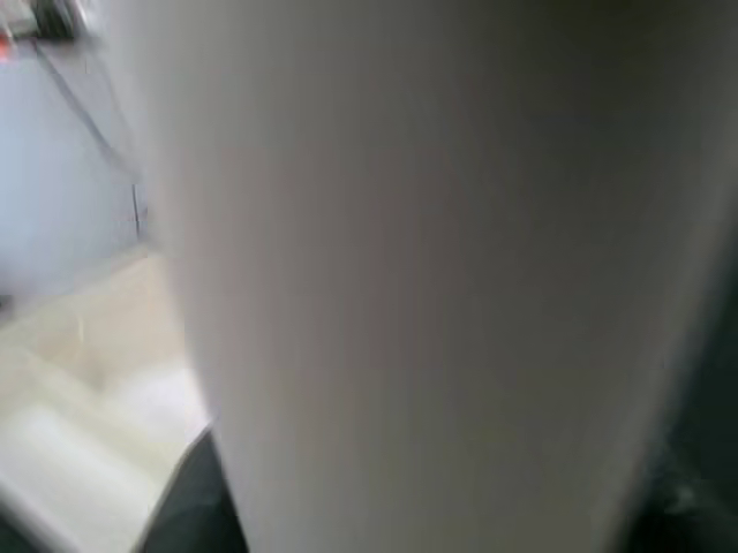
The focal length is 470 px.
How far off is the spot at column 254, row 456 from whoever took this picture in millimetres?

65

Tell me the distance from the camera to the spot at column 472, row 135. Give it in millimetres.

39

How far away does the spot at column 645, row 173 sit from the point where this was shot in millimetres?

40

